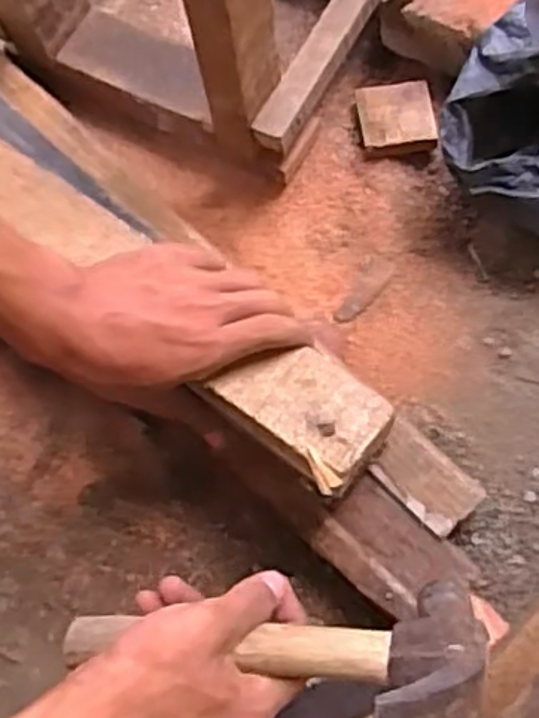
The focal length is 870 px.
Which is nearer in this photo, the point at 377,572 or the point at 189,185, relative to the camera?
the point at 377,572

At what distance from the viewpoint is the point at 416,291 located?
656mm

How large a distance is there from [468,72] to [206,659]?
420 millimetres

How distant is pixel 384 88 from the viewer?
27.22 inches

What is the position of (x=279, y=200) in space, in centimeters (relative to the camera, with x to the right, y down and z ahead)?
(0.8, -12.8, 69.1)

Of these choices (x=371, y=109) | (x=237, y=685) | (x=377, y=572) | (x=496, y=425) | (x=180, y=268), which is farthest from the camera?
(x=371, y=109)

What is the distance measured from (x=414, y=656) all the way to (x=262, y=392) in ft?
0.526

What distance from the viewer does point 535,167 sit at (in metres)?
0.595

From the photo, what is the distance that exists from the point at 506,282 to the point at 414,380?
0.107m

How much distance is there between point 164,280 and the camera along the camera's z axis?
1.614 feet

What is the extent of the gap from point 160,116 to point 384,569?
15.12 inches

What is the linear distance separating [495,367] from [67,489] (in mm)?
320

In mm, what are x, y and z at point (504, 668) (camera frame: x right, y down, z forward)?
(142, 184, 531)

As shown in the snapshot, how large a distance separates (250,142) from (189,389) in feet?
0.738

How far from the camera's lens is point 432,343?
0.644m

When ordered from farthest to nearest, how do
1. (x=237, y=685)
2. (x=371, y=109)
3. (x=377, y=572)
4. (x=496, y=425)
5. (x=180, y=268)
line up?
1. (x=371, y=109)
2. (x=496, y=425)
3. (x=377, y=572)
4. (x=180, y=268)
5. (x=237, y=685)

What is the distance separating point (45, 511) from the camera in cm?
63.5

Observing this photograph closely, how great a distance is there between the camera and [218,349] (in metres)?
0.486

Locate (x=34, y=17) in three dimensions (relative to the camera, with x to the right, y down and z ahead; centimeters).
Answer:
(-17.6, -25.8, 65.2)

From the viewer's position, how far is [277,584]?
1.596ft

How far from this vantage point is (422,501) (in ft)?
1.805

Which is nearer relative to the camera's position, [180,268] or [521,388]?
[180,268]

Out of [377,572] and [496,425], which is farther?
[496,425]
